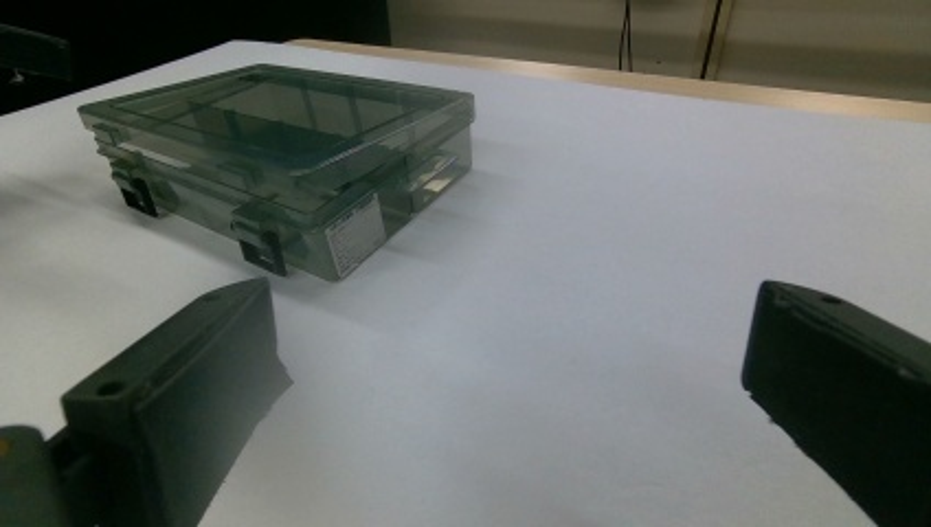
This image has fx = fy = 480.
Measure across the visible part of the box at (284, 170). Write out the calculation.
Actual span ≈ 20.3 cm
Edge pixels: (99, 146), (441, 191)
Apparent span = √((441 - 99)² + (191 - 146)²) = 345 px
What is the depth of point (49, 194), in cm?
33.1
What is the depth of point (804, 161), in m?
0.279
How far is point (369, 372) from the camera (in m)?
0.186
